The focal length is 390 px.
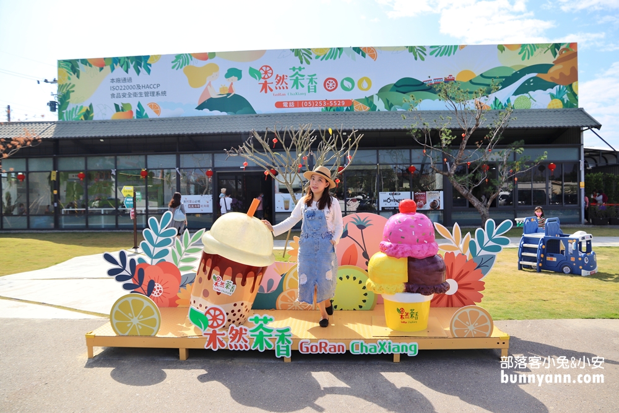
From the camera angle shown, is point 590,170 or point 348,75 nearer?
point 348,75

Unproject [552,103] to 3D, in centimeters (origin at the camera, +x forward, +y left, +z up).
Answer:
(1609, -997, 422)

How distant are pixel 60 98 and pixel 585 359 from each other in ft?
66.7

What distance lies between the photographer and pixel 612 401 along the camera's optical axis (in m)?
2.97

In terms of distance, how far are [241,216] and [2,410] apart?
2368 millimetres

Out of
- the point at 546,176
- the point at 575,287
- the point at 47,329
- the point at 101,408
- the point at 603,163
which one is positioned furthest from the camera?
the point at 603,163

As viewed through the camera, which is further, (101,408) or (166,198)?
(166,198)

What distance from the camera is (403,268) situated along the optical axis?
3.76 m

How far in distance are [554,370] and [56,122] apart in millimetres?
19450

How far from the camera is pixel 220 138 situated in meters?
16.3

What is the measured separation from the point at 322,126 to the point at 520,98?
330 inches

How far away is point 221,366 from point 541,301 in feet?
15.5

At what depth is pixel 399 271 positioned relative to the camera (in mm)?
3756

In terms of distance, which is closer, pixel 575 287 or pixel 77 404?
pixel 77 404

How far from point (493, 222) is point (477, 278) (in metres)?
0.66

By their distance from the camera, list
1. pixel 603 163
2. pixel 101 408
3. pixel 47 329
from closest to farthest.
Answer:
pixel 101 408, pixel 47 329, pixel 603 163

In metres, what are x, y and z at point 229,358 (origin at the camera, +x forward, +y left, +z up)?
(3.89, 0.79, -1.51)

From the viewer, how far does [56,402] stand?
308 cm

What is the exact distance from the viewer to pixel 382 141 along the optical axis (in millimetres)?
15922

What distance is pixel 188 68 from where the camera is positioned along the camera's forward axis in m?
16.8

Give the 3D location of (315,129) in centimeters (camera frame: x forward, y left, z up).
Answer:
(1403, -21, 277)

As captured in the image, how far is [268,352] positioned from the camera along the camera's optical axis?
4.05 m

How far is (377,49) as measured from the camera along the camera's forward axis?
1645 cm
